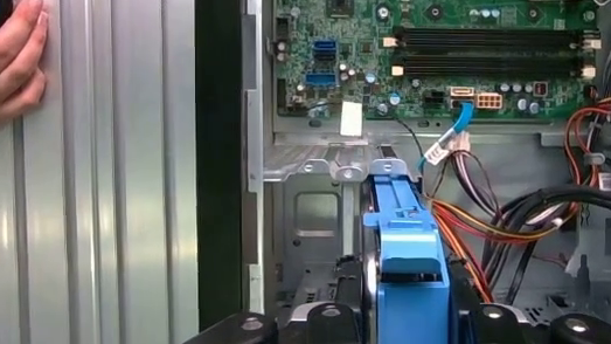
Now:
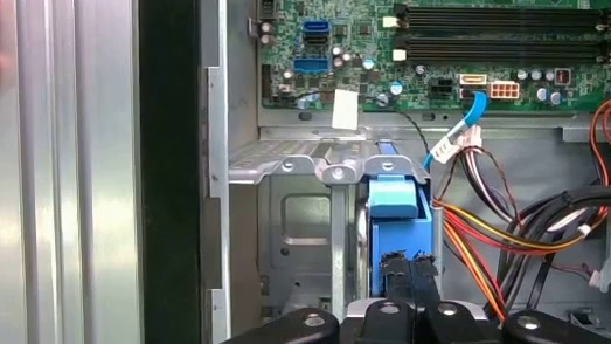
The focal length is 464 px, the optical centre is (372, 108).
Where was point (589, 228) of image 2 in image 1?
[561, 221]
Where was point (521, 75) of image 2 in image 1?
[504, 88]
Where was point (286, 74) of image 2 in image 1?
[299, 87]
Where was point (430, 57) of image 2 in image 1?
[424, 72]
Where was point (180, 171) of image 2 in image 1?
[226, 171]
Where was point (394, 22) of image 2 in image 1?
[393, 42]
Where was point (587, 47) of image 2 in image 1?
[561, 63]
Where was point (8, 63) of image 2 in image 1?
[53, 77]
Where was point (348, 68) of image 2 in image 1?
[353, 81]
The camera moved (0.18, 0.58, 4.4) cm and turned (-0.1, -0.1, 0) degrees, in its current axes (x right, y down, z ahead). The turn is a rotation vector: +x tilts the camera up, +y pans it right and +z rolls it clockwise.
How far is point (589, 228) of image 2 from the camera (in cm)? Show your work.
Match in image 1: (561, 221)
Lens distortion: small
Without the rotation = (561, 221) rotated by (0.1, 0.1, 0) degrees = (562, 220)
Disparity in x = 562 − 589 = -27 px
Pixels from centre = 562 − 372 = 190 px
Depth = (focal length × move right − pixels from centre × move ahead) ÷ disparity = (464 × 0.18 − 190 × 4.4) ÷ (-27) = (83.52 − 836) ÷ (-27) = -752.48 ÷ (-27) = 27.9 cm
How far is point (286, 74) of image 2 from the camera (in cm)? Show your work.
Match in image 1: (299, 87)
Lens distortion: small
Without the rotation = (299, 87) rotated by (0.1, 0.1, 0) degrees = (300, 86)
Disparity in x = 300 − 286 = 14 px
Pixels from centre = 300 − 372 = -72 px
Depth = (focal length × move right − pixels from centre × move ahead) ÷ disparity = (464 × 0.18 − (-72) × 4.4) ÷ 14 = (83.52 − (-316.8)) ÷ 14 = 400.32 ÷ 14 = 28.6 cm
